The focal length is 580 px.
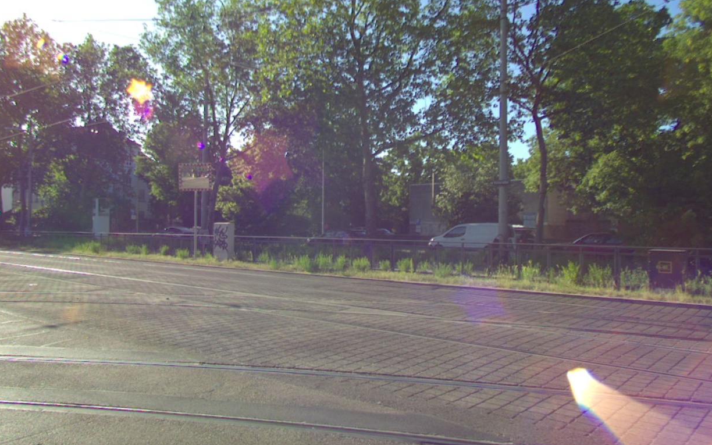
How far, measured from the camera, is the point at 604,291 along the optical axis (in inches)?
493

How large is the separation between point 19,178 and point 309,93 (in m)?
33.9

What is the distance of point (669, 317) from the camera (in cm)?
983

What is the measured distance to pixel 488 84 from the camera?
2673 centimetres

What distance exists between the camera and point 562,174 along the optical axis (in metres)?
37.5

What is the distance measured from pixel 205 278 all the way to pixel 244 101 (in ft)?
73.2

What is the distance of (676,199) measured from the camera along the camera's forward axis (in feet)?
65.7

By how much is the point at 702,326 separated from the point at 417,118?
19481 millimetres

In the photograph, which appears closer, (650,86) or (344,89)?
(650,86)

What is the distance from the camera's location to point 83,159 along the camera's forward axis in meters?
45.4

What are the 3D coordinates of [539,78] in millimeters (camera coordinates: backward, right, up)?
(-25018, 7611, 5883)

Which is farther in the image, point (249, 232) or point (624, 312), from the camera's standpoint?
point (249, 232)

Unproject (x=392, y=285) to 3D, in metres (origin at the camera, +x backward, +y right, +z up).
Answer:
(-14.07, 0.84, -1.46)

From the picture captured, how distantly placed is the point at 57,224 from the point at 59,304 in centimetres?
4306

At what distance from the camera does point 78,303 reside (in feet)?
33.6

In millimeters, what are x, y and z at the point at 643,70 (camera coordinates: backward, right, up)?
(-21765, 10205, 5297)

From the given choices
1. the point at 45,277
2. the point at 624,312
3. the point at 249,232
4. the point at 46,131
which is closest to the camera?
the point at 624,312

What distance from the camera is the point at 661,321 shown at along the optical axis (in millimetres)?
9260

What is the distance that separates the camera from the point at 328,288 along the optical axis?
13334mm

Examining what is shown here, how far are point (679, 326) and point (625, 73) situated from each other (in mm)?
16272

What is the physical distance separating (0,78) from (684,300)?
167 feet

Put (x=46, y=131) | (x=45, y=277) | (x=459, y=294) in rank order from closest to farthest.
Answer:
(x=459, y=294) < (x=45, y=277) < (x=46, y=131)

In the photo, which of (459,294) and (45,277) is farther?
(45,277)
